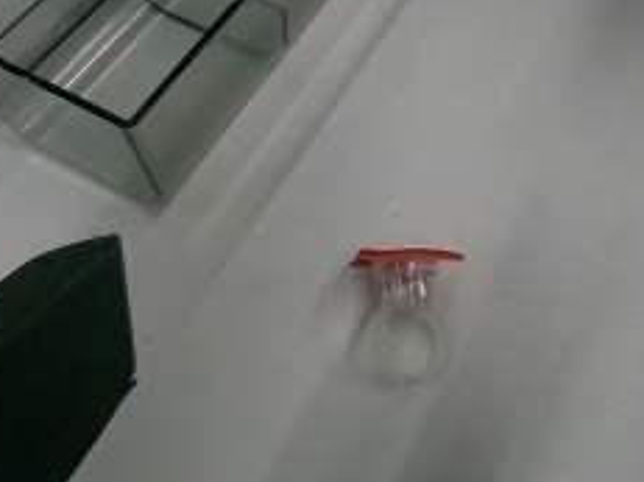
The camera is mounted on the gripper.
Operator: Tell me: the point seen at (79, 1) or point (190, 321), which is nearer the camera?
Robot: Point (190, 321) is in front.
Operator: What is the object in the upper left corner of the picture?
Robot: A clear container with dark edges
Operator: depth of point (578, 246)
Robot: Looks like 6.6 inches.
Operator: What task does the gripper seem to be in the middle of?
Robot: It seems to be approaching a small item on a white surface, perhaps to pick it up.
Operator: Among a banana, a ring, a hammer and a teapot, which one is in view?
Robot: Ring
